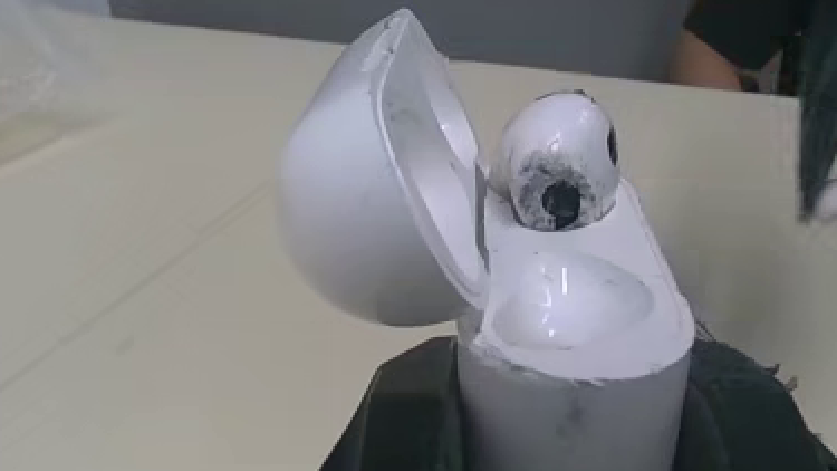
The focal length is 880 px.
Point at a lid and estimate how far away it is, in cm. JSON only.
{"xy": [382, 179], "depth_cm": 7.0}
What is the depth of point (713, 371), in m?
0.077
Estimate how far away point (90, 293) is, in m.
0.352
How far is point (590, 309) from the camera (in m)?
0.074
